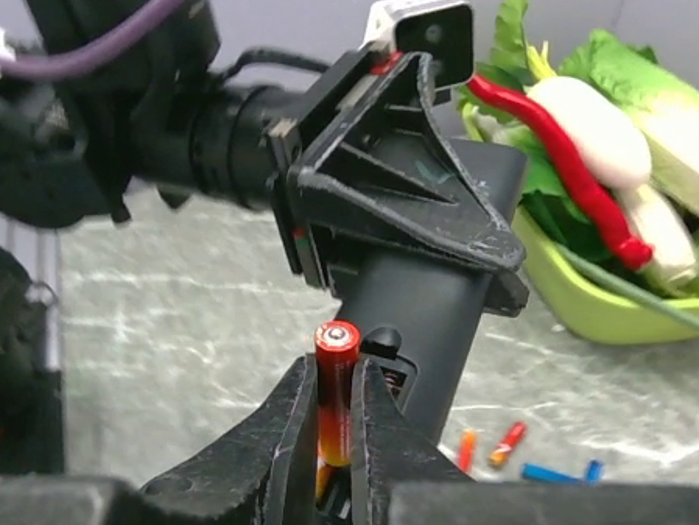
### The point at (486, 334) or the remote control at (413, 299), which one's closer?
The remote control at (413, 299)

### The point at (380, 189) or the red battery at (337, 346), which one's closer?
The red battery at (337, 346)

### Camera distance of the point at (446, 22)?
Approximately 30.1 centimeters

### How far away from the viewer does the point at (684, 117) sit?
Approximately 51.5 centimeters

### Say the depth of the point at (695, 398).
Approximately 50.9 centimeters

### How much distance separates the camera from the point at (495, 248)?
Approximately 20.7 centimeters

